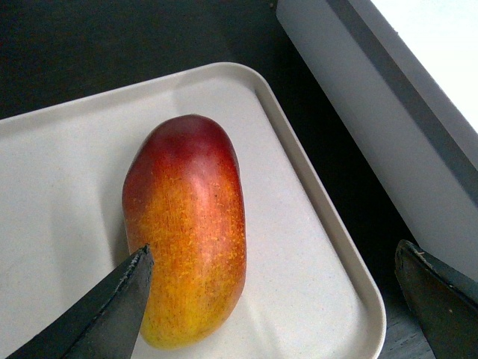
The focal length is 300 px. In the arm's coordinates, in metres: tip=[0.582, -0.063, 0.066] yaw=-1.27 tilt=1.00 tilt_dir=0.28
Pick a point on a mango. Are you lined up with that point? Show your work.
Mango: at (183, 202)
Spot straight below the gripper: (258, 288)
Gap right in the image ≈ -0.035 m
Gap up in the image ≈ 0.030 m
Image right, in the arm's axes = (cos(yaw), sin(yaw)) = (cos(-1.27), sin(-1.27)) = (0.296, -0.955)
Image up, in the arm's axes = (-sin(yaw), cos(yaw)) = (0.955, 0.296)
Move = gap right · image right + gap up · image up = -0.035 · (0.296, -0.955) + 0.030 · (0.955, 0.296) = (0.018, 0.042) m
New position = tip + move = (0.582, -0.063) + (0.018, 0.042) = (0.600, -0.021) m
Length of the move = √(0.018² + 0.042²) = 0.046 m
Lined up (within 0.02 m)? 0.046 ≥ 0.02, so no
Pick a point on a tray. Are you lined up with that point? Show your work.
Tray: at (311, 303)
Spot straight below the gripper: (258, 288)
Gap right in the image ≈ 0.030 m
Gap up in the image ≈ -0.008 m
Image right, in the arm's axes = (cos(yaw), sin(yaw)) = (cos(-1.27), sin(-1.27)) = (0.296, -0.955)
Image up, in the arm's axes = (-sin(yaw), cos(yaw)) = (0.955, 0.296)
Move = gap right · image right + gap up · image up = 0.030 · (0.296, -0.955) + (-0.008) · (0.955, 0.296) = (0.001, -0.031) m
New position = tip + move = (0.582, -0.063) + (0.001, -0.031) = (0.583, -0.094) m
Length of the move = √(0.001² + (-0.031)²) = 0.031 m
Lined up (within 0.02 m)? 0.031 ≥ 0.02, so no
